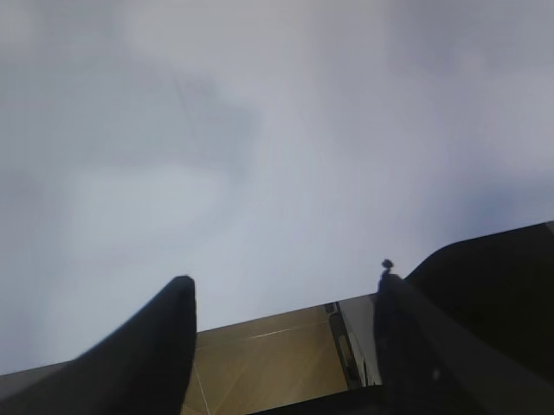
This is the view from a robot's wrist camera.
does the surface at column 504, row 16 sit further than 27 inches away from the lens
nope

does the surface at column 351, row 279 sit further than 7 inches away from the lens
yep

does the surface at column 49, row 210 sit further than 30 inches away from the lens
nope

does the surface at column 21, row 44 sit further than 8 inches away from the lens
yep

does the surface at column 59, row 392 sit further than 1.6 inches away from the lens
yep

does the surface at column 383, row 36 sit further than 8 inches away from the lens
yep

